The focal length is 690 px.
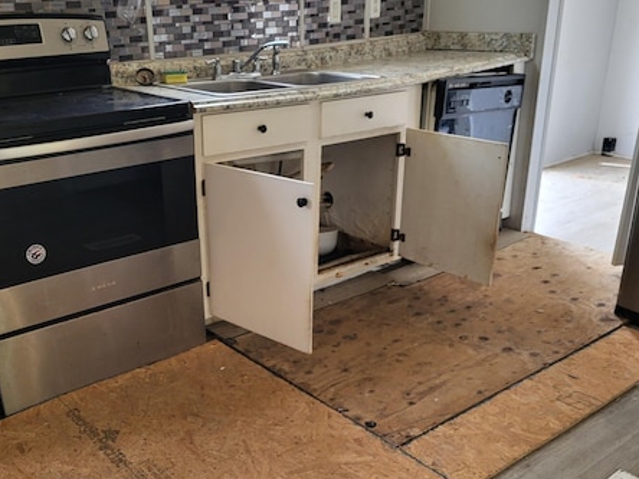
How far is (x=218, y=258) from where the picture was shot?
8.34ft

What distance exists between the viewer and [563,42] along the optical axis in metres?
4.94

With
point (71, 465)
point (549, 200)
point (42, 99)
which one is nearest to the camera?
point (71, 465)

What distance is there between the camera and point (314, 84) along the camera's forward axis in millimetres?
3247

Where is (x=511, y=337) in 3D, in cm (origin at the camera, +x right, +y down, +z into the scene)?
(74, 38, 272)

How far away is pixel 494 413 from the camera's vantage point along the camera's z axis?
7.26ft

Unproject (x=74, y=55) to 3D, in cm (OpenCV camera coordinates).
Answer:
(-90, -68, 252)

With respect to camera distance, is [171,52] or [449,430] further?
[171,52]

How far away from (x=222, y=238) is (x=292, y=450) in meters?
0.84

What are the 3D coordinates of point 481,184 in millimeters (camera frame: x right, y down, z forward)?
(629, -211, 2784)

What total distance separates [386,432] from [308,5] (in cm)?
215

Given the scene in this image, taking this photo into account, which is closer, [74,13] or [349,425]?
[349,425]

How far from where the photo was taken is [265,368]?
97.0 inches

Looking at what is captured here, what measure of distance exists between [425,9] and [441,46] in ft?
0.76

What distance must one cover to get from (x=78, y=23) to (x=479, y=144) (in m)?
1.57

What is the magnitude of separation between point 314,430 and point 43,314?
929 millimetres

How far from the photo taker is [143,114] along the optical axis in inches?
86.4

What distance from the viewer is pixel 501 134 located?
353 cm

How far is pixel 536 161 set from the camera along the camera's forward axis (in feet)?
12.3

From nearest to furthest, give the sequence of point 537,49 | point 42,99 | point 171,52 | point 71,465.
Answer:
point 71,465
point 42,99
point 171,52
point 537,49

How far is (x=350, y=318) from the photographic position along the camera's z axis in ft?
9.41

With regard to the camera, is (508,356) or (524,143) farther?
(524,143)

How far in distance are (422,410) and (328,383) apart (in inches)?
13.3
